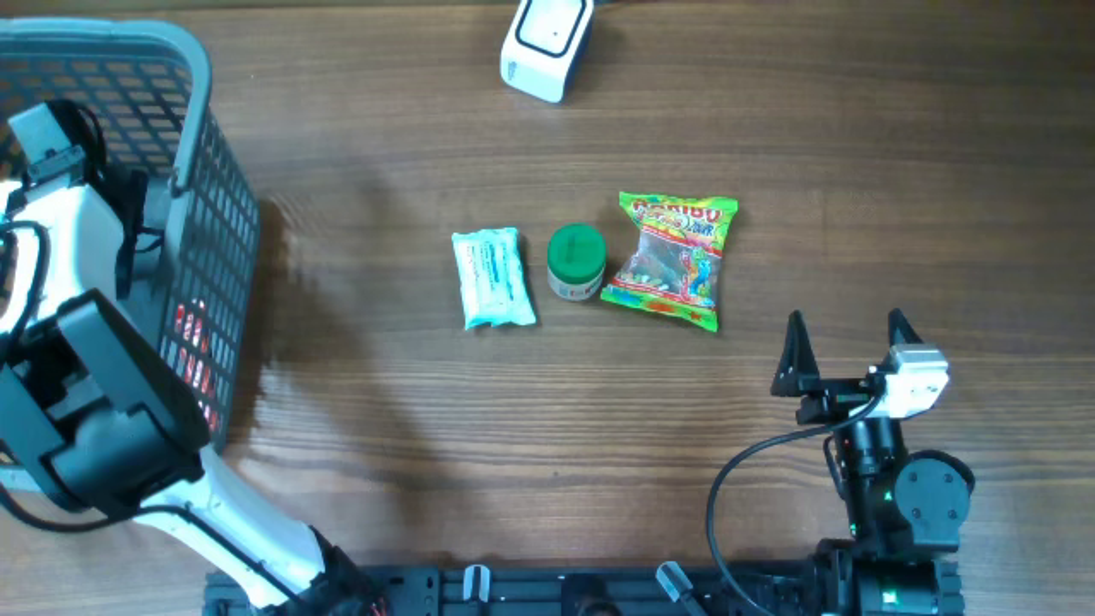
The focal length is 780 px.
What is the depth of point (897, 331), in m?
0.744
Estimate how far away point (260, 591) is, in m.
0.640
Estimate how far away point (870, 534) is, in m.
0.661
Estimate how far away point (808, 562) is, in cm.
72.3
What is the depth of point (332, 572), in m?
0.692
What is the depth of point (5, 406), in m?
0.466
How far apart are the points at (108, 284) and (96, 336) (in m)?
0.108
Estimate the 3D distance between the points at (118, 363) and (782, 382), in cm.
53.7
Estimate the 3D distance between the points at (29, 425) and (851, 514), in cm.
61.9
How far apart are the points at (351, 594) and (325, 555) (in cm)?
4.6
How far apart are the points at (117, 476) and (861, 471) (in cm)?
57.0
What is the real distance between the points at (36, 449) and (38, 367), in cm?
5.4
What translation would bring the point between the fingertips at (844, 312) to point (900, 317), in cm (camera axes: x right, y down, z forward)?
4.9, 0.5, -1.0
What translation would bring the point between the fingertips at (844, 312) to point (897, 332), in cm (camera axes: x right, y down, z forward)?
5.1, 2.0, 0.2
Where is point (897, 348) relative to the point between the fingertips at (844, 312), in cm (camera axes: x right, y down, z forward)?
5.1, 3.4, 0.2
